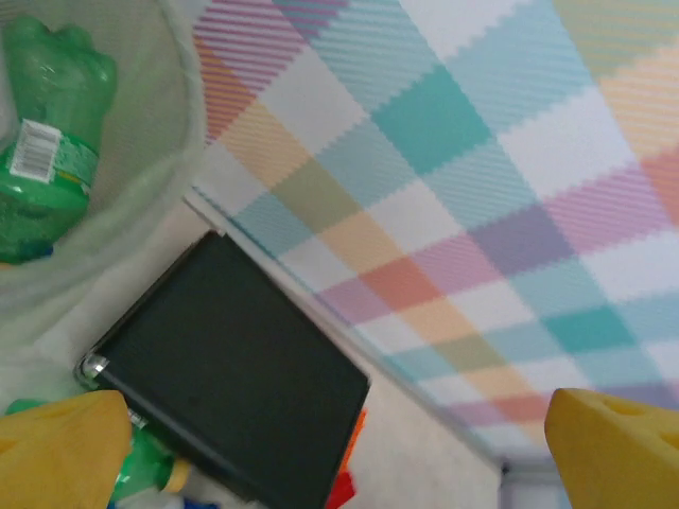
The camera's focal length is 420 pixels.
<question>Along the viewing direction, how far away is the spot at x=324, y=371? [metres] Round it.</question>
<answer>0.52 m.</answer>
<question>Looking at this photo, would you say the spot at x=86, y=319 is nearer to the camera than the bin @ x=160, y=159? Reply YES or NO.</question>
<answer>NO.</answer>
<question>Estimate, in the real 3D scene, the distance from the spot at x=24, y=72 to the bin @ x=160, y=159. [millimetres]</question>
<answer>99 mm.</answer>
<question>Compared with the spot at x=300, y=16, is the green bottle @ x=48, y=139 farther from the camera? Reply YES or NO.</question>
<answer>NO.</answer>
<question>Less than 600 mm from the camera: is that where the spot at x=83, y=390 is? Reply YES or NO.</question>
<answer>YES.</answer>
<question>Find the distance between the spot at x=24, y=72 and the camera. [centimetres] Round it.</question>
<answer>23 cm.</answer>
